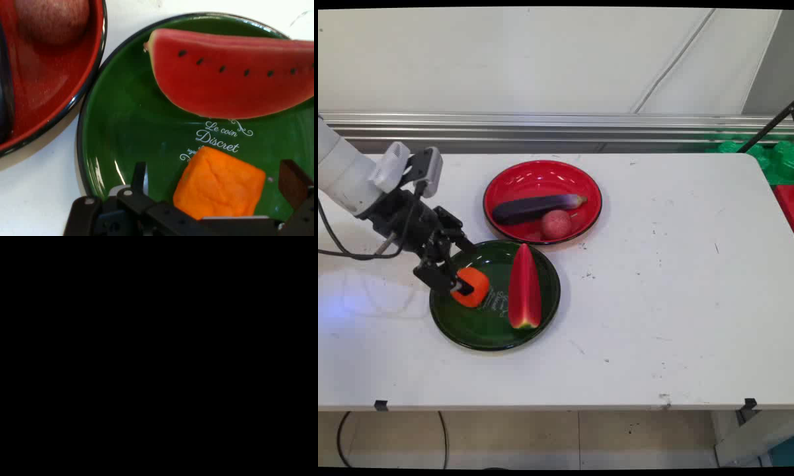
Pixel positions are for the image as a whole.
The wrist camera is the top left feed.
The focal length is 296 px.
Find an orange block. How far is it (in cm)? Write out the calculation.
Pixel: (218, 189)
Edge pixels: (182, 174), (256, 206)
Size in pixels = √((256 - 182)² + (206 - 174)²) = 81 px
Actual size ≈ 5.6 cm
Depth = focal length × actual size / size in pixels = 296 × 5.6 / 81 = 20.5 cm
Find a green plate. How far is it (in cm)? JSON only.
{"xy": [127, 128], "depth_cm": 25.7}
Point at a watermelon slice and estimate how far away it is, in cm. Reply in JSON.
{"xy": [230, 81], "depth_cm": 21.7}
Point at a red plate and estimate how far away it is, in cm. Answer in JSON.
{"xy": [49, 93], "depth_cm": 26.3}
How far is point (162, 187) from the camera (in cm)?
24.4
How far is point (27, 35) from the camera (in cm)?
27.8
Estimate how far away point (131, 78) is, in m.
0.265
